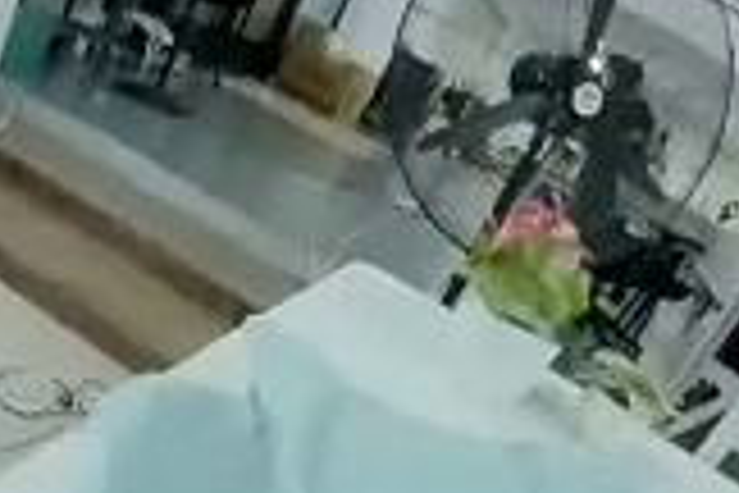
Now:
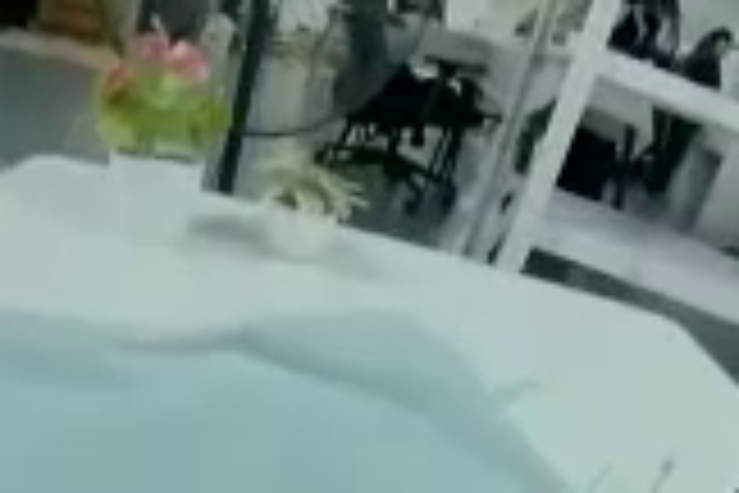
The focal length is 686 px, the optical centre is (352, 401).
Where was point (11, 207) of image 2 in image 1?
[351, 320]
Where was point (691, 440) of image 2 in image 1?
out of view
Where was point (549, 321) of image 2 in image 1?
out of view
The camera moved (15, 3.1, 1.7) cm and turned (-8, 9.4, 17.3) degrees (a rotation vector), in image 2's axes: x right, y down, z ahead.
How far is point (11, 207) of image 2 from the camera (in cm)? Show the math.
Same point in image 1: (351, 320)
Lens distortion: too large to triangulate
Depth ≈ 49.5 cm
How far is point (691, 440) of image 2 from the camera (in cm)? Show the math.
Same point in image 1: out of view, so can't triangulate
Depth ≈ 46.5 cm
